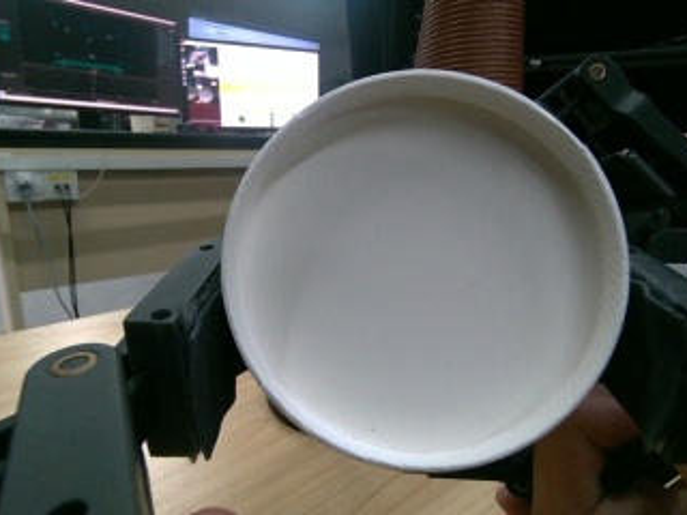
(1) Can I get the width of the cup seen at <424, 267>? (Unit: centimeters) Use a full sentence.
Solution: The cup seen at <424, 267> is roughly 7.0 cm across.
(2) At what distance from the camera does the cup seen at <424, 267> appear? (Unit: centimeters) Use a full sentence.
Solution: From the lens, the cup seen at <424, 267> is about 8.9 cm away.
